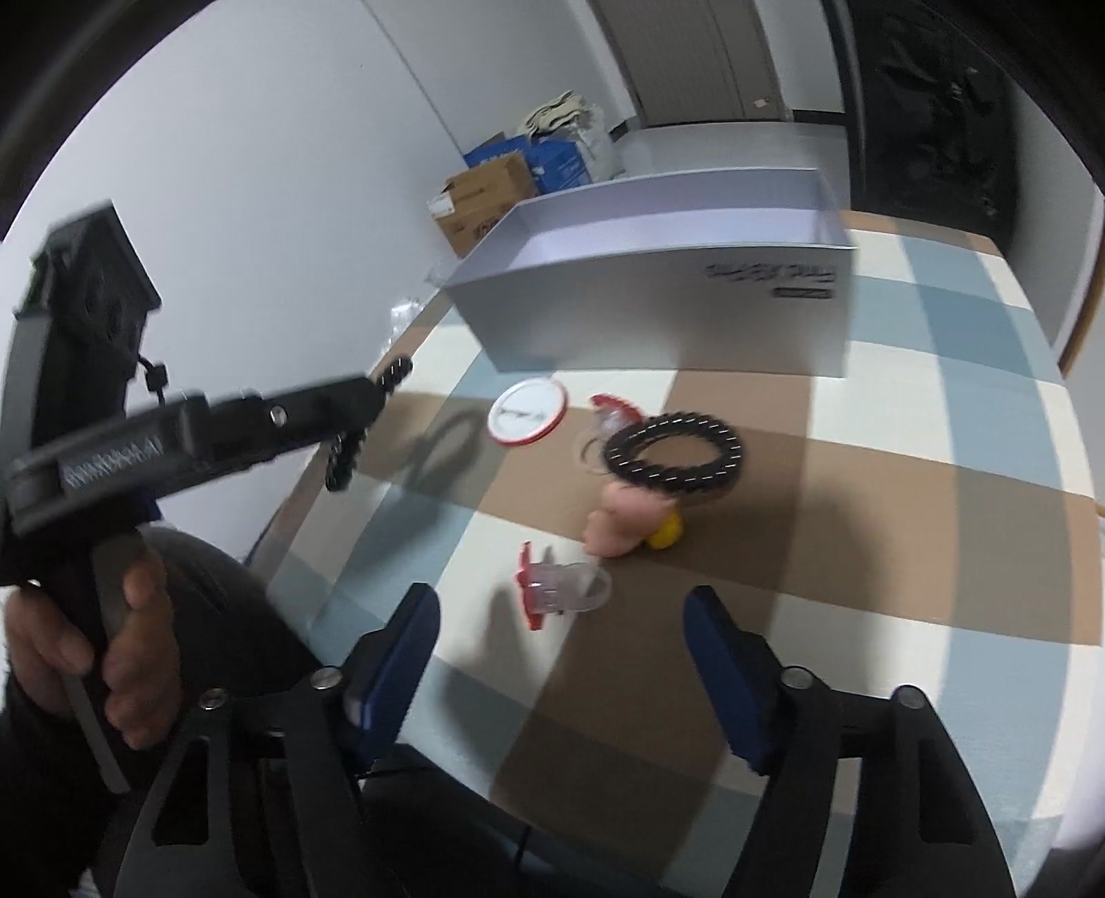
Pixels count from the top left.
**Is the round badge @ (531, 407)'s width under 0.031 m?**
no

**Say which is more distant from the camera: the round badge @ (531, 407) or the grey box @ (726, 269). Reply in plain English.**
Between the round badge @ (531, 407) and the grey box @ (726, 269), the more distant from the lens is the round badge.

